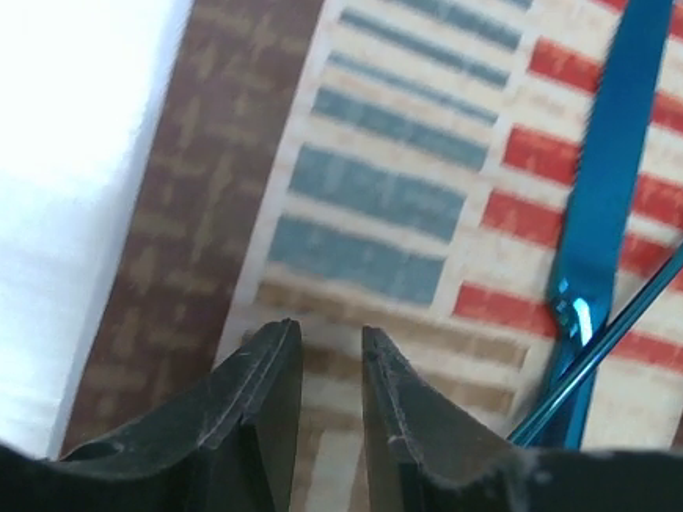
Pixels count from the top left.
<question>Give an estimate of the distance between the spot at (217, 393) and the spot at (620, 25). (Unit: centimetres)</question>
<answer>around 15.0 centimetres</answer>
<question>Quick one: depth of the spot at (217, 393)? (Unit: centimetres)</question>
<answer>around 9.8 centimetres</answer>
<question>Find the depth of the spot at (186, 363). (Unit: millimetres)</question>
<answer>around 148 millimetres</answer>
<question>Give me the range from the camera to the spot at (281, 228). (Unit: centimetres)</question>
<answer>around 15.2 centimetres</answer>
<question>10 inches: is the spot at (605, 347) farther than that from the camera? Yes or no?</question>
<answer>no</answer>
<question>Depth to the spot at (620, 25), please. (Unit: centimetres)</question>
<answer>around 17.2 centimetres</answer>
